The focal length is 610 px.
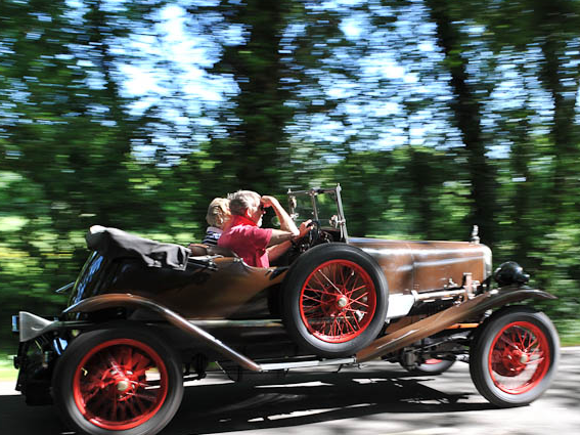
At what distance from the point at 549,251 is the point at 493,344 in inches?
167

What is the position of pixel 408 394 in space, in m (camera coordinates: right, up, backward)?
(0.98, -1.47, -5.05)

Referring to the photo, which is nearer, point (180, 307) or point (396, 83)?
point (180, 307)

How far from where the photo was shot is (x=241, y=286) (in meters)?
4.33

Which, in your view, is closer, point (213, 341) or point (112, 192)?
point (213, 341)

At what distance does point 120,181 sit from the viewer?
23.1 ft

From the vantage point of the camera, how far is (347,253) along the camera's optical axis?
14.3 feet

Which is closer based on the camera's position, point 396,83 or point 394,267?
point 394,267

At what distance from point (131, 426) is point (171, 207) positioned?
12.1 feet

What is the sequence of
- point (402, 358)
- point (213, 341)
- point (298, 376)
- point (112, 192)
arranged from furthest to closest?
point (112, 192), point (298, 376), point (402, 358), point (213, 341)

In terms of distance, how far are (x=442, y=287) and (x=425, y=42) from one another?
4124 mm

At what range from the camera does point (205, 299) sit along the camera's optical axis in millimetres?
4290

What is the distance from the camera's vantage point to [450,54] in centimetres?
806

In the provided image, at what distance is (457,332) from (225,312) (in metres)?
1.92

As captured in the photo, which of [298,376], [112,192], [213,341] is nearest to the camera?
[213,341]

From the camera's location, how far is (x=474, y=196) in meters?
8.39

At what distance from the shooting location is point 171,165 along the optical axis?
7312mm

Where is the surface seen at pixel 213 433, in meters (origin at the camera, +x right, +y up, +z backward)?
(-0.53, -1.48, -4.16)

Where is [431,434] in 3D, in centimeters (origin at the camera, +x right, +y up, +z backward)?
(93, -143, -400)

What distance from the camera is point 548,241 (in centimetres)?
834

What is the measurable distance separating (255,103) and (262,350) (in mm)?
3818

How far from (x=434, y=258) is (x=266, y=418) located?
1.94 meters

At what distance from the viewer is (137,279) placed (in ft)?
13.7
